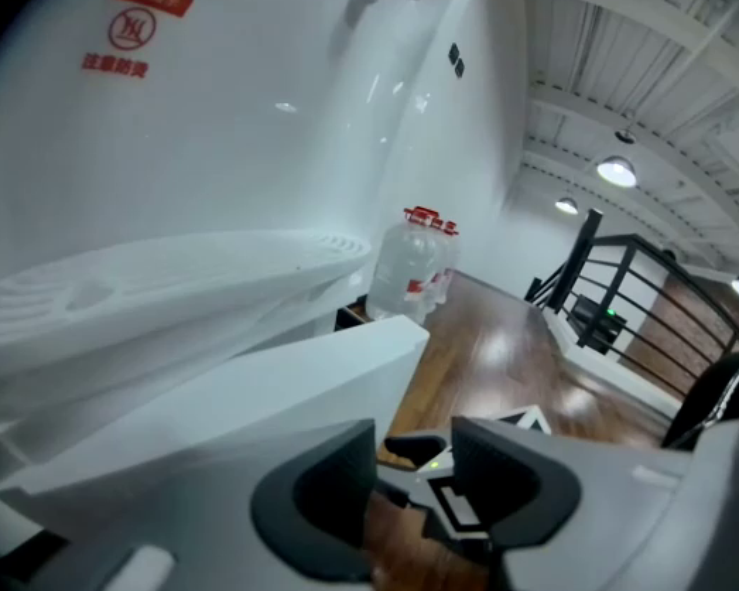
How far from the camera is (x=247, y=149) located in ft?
0.316

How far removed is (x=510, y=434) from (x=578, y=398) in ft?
4.079

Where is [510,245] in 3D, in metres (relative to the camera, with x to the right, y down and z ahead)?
(3.051, -1.166, 4.004)

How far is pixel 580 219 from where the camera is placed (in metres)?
3.333

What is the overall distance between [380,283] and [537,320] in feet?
5.681

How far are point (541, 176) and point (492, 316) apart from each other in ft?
15.646

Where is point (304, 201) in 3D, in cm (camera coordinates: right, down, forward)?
(-4.6, -6.5, 14.2)

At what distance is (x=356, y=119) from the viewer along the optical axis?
0.137 metres

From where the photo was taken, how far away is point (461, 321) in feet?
3.867

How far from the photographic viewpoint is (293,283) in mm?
88

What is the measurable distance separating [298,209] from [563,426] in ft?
3.399

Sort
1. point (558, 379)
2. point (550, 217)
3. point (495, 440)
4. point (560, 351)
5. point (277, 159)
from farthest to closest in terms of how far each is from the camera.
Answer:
1. point (550, 217)
2. point (560, 351)
3. point (558, 379)
4. point (277, 159)
5. point (495, 440)

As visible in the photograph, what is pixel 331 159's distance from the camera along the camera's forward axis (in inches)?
5.57

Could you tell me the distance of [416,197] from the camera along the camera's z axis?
3.483 feet

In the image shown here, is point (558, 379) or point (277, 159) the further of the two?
point (558, 379)

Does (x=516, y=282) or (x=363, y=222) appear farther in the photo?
(x=516, y=282)

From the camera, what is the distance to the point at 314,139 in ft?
0.407

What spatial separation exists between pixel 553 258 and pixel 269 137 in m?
5.389

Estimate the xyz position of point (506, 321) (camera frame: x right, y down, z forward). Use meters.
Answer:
(1.024, 0.185, 1.381)

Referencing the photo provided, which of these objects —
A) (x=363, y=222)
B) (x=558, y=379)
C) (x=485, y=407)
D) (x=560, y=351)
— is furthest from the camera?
(x=560, y=351)

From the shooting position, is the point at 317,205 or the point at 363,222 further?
the point at 363,222

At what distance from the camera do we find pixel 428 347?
849 mm

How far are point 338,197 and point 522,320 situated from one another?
1.893 metres
